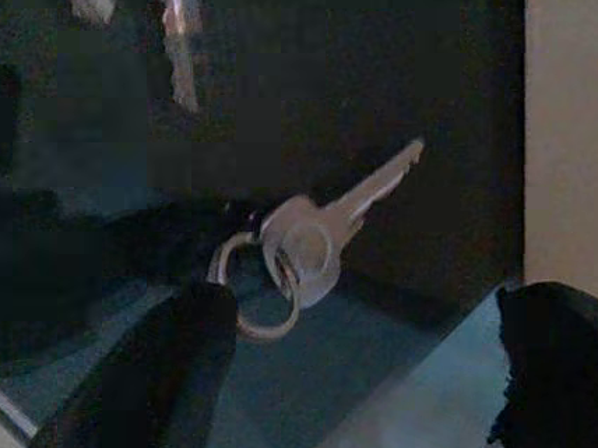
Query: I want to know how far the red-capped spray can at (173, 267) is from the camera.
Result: red-capped spray can not visible
